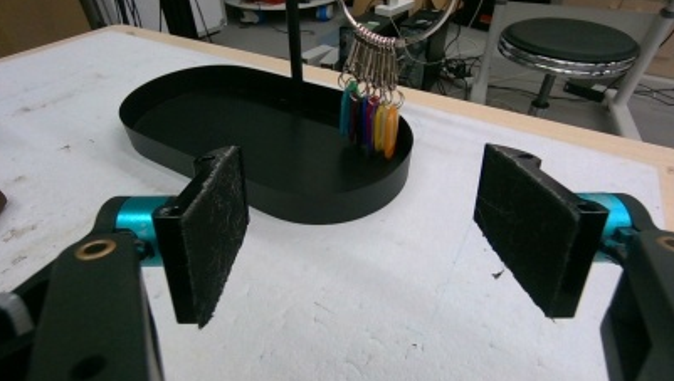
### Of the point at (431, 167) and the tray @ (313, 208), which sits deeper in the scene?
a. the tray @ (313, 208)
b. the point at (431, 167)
b.

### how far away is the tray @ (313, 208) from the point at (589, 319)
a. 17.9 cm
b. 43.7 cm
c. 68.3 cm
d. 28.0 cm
a.

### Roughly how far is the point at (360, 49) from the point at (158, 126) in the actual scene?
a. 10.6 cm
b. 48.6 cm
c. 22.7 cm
c.

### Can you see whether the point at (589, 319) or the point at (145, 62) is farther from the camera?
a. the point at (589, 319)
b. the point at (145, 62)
b.

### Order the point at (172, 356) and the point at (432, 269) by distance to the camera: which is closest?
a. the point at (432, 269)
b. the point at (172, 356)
b.

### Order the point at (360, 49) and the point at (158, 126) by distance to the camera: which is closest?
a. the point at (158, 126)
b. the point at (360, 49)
b.

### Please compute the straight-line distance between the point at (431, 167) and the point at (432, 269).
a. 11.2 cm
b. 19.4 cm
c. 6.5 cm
a.

